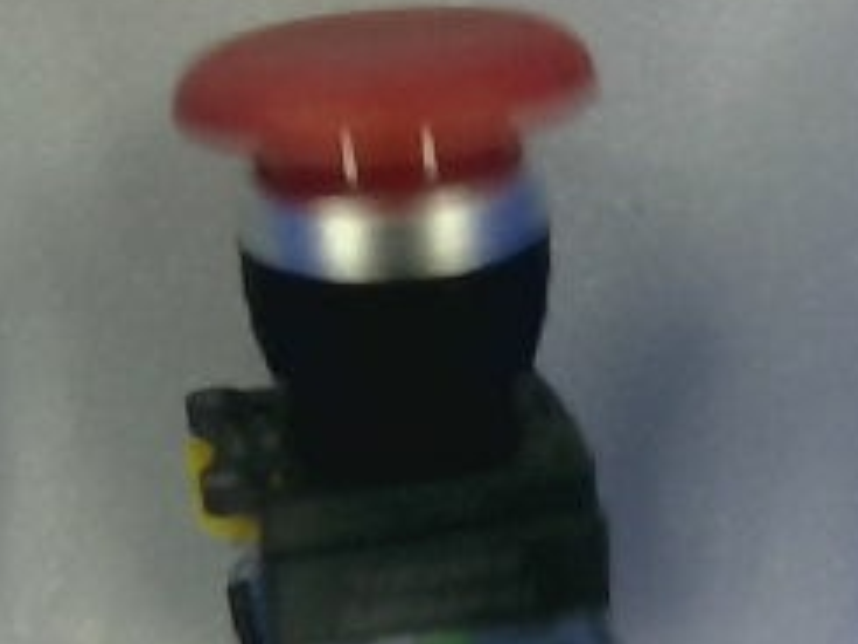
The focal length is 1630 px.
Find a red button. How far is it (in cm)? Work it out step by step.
Location: (411, 96)
Edges: (176, 118), (592, 86)
Apparent size = sqrt((592 - 176)^2 + (118 - 86)^2) = 417 px
Real size: about 4.3 cm
Distance from the camera = focal length * real size / apparent size = 1630 * 4.3 / 417 = 16.8 cm
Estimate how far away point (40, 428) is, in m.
0.185
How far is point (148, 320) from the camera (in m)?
0.183
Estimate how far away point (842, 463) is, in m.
0.194
